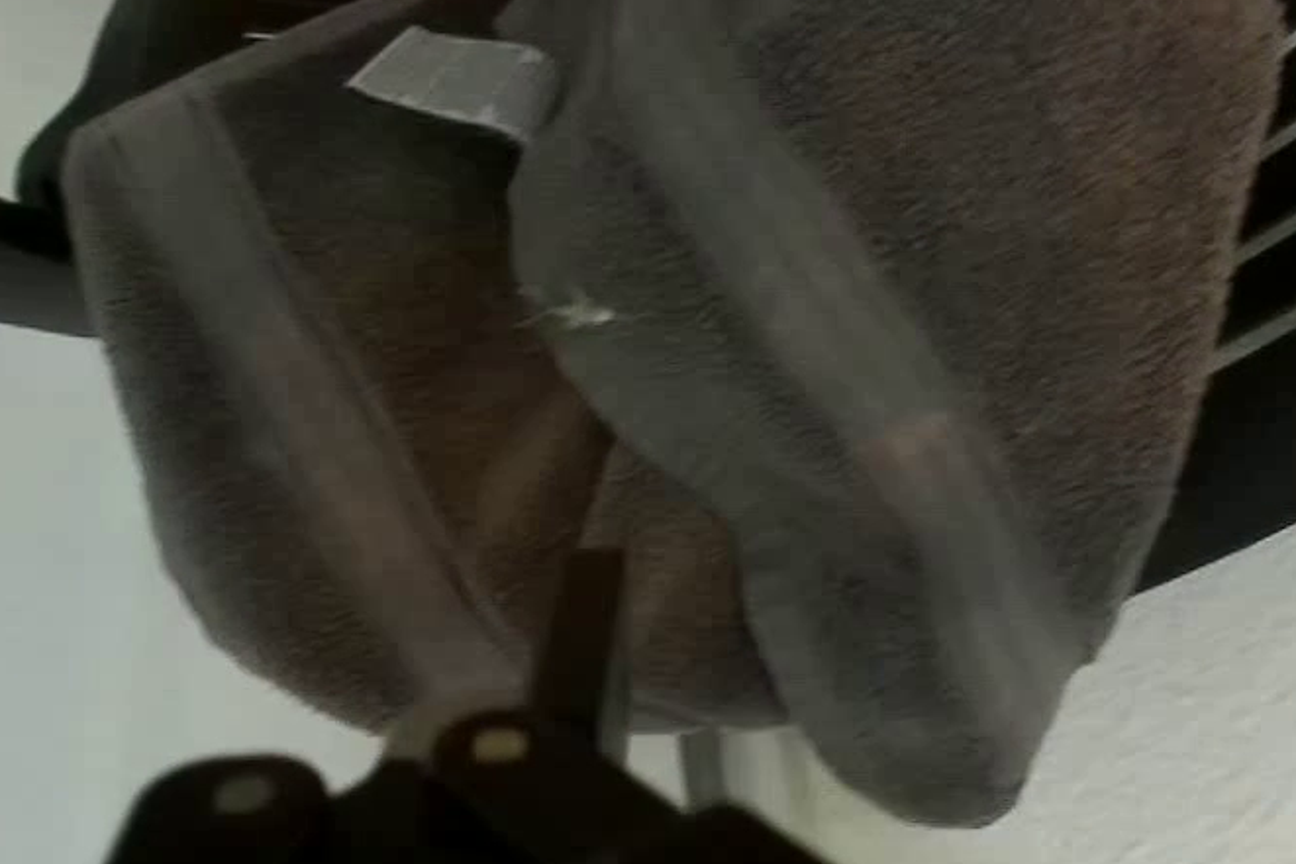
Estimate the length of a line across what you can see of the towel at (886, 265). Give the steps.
Real size ≈ 21.5 cm
Edges: (536, 137), (1204, 382)
Apparent size = √((1204 - 536)² + (382 - 137)²) = 712 px
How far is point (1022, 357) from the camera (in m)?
0.386
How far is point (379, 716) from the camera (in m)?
0.448
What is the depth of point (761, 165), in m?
0.404
